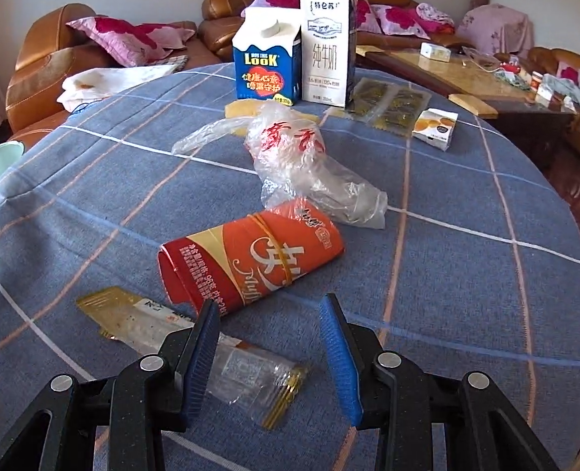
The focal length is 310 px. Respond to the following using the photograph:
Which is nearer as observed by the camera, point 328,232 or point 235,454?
point 235,454

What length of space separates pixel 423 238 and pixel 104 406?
194mm

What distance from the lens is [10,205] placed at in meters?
0.18

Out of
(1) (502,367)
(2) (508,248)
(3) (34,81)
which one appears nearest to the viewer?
(1) (502,367)

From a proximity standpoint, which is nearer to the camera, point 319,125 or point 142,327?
point 142,327

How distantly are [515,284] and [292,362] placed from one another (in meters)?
0.15

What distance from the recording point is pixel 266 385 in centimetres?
12.7

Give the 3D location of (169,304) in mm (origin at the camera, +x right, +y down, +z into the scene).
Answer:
(-64, 38, 155)

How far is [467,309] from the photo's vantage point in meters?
0.15

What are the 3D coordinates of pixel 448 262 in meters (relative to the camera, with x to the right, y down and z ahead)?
(0.100, 0.017, 0.177)

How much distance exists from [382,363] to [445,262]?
0.414 feet

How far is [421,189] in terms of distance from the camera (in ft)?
0.75

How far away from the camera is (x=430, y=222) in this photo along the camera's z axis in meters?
0.20

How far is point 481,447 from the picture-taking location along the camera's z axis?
45 millimetres

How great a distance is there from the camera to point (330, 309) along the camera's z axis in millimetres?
109

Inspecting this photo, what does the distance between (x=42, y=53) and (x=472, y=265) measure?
63.20 inches

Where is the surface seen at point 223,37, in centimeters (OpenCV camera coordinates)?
(-36.4, -113.9, 149.2)

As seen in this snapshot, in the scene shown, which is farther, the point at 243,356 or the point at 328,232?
the point at 328,232

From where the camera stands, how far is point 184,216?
203 mm

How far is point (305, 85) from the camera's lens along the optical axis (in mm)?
325

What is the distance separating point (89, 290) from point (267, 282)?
0.11 m

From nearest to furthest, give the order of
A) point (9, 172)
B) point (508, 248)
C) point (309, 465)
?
1. point (309, 465)
2. point (508, 248)
3. point (9, 172)

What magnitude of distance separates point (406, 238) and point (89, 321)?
0.20m
